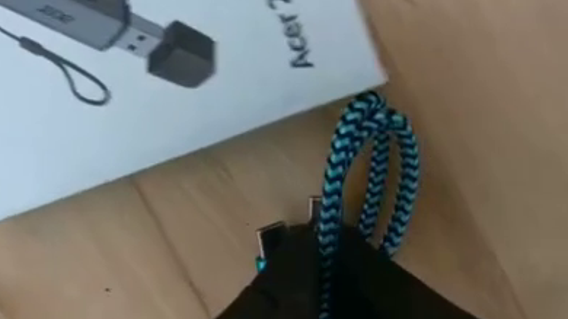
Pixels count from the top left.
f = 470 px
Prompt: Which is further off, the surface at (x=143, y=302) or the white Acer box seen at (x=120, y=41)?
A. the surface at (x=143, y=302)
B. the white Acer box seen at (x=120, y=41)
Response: A

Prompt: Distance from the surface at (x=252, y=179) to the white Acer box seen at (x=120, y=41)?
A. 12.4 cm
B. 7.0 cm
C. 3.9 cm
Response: C

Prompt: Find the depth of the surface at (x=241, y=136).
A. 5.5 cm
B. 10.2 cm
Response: B

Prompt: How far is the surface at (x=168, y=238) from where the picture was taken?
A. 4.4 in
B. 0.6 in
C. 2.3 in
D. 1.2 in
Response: A

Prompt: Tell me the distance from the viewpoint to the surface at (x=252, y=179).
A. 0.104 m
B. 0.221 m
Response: A

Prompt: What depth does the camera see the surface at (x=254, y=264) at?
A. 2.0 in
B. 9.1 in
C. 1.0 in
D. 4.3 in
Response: D

